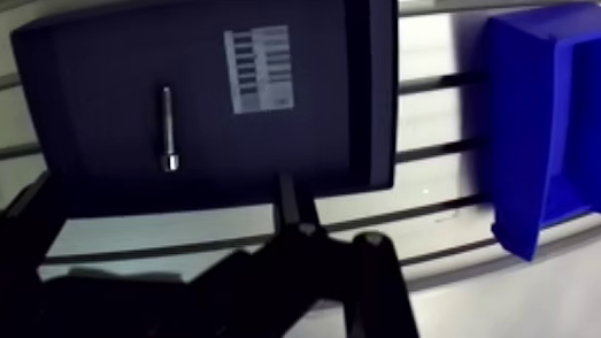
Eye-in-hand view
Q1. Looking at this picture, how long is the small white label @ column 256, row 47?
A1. 2.0 in

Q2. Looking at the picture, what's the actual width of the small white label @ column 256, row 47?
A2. 1.4 in

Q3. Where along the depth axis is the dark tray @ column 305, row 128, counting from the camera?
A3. 10.5 in

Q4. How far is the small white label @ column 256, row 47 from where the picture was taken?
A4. 9.6 in

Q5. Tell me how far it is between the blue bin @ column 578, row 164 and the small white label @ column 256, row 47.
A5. 10.7 in

